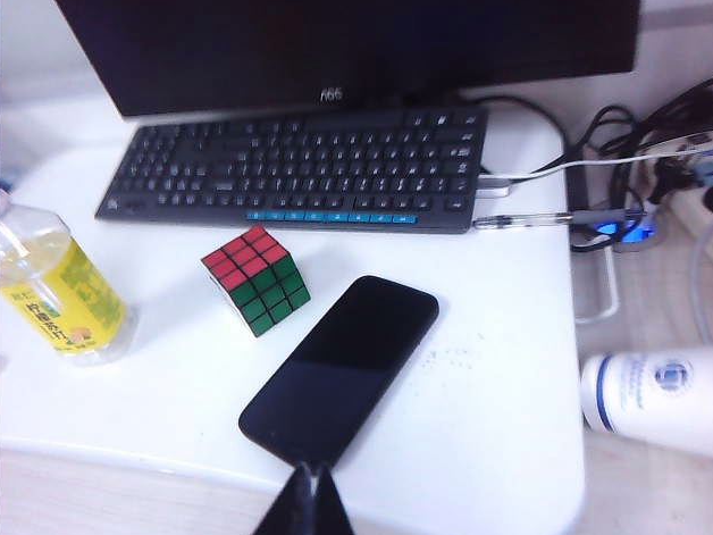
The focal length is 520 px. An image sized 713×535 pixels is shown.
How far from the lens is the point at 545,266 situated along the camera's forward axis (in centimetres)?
40.3

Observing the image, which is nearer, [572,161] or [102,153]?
[572,161]

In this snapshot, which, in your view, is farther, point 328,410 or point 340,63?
point 340,63

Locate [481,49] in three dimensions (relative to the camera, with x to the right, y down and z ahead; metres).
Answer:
(0.107, -0.187, 0.443)

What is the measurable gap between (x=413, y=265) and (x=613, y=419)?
0.190 metres

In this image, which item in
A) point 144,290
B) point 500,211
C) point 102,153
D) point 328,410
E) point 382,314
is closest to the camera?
point 328,410

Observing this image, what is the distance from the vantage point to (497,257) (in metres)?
0.421

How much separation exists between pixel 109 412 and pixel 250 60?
13.67 inches

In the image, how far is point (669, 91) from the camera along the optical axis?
19.78 inches

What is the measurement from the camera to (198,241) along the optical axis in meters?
0.545

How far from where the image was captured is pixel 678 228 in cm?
42.4

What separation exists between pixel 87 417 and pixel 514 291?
0.347m

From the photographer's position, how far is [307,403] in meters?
0.356

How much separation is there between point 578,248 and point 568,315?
0.103 m

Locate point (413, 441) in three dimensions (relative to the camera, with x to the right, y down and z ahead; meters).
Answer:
(0.036, 0.110, 0.328)

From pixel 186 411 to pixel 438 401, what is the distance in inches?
7.46

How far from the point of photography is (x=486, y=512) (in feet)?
0.947

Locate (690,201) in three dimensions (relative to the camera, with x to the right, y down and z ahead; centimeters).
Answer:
(27.9, -5.5, 43.0)

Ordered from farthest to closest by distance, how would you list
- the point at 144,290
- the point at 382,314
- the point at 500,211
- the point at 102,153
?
1. the point at 102,153
2. the point at 144,290
3. the point at 500,211
4. the point at 382,314

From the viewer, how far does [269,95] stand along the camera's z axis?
54.4 cm

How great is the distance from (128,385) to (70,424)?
0.161 feet

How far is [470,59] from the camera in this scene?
0.452 metres
